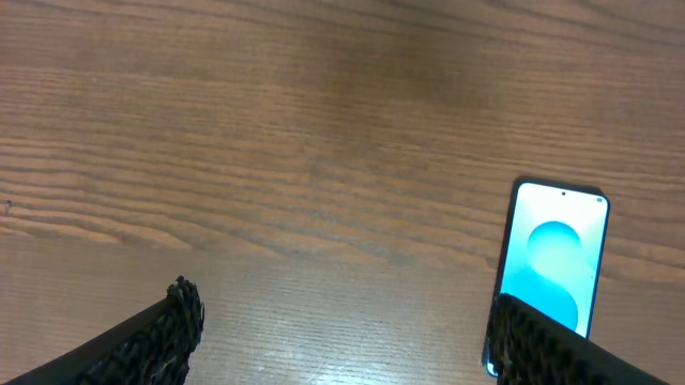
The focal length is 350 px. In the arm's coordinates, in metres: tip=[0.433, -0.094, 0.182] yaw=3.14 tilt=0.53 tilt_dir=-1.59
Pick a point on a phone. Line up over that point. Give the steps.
Phone: pixel (558, 217)
Where the gripper would land: (340, 250)
Gap right in the image ≈ 0.172 m
Gap up in the image ≈ 0.028 m
Image right, in the arm's axes = (cos(yaw), sin(yaw)) = (cos(3.14), sin(3.14)) = (-1.000, 0.002)
Image up, in the arm's axes = (-sin(yaw), cos(yaw)) = (-0.002, -1.000)
Move = gap right × image right + gap up × image up = 0.172 × (-1.000, 0.002) + 0.028 × (-0.002, -1.000) = (-0.172, -0.028) m
New position = tip + move = (0.433, -0.094) + (-0.172, -0.028) = (0.261, -0.122) m
Length of the move = √((-0.172)² + (-0.028)²) = 0.174 m
Lined up before the move (within 0.02 m)? 0.174 ≥ 0.02, so no
